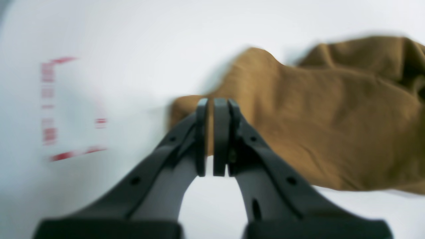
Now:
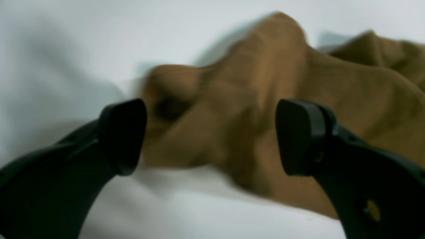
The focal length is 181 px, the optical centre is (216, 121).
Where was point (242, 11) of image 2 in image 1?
[292, 33]
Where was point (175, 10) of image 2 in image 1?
[244, 33]
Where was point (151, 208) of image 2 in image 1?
hidden
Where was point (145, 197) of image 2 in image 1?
hidden
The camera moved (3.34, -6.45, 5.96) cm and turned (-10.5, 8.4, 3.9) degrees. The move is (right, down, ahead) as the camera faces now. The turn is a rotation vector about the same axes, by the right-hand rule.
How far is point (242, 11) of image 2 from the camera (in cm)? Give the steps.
Same point in image 1: (292, 33)
Lens distortion: small
Corrected for the turn = (292, 33) rotated by (10.5, -8.4, -3.9) degrees = (262, -11)
Disparity in y = -11 − 11 = -22 px
Pixels from centre = -11 − 121 = -132 px
Depth = (focal length × move down − pixels from centre × move ahead) ÷ disparity = (181 × (-6.45) − (-132) × 5.96) ÷ (-22) = (-1167.45 − (-786.72)) ÷ (-22) = -380.73 ÷ (-22) = 17.3 cm
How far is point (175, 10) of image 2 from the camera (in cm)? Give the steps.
Same point in image 1: (244, 33)
Lens distortion: small
Corrected for the turn = (244, 33) rotated by (10.5, -8.4, -3.9) degrees = (211, -12)
Disparity in x = 211 − 175 = 36 px
Pixels from centre = 211 − 216 = -5 px
Depth = (focal length × move right − pixels from centre × move ahead) ÷ disparity = (181 × 3.34 − (-5) × 5.96) ÷ 36 = (604.54 − (-29.8)) ÷ 36 = 634.34 ÷ 36 = 17.6 cm
